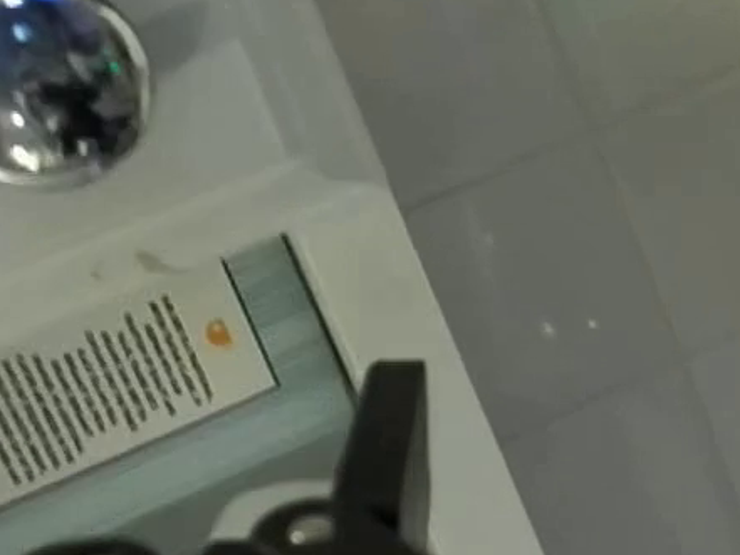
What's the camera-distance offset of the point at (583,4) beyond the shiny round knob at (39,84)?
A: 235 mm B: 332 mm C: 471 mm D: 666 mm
B
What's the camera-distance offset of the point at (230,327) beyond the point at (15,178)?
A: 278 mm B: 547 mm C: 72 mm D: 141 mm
D
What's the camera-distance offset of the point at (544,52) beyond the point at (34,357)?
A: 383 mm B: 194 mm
B
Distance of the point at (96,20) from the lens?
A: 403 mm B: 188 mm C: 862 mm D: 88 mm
B
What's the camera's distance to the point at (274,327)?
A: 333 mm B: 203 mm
A
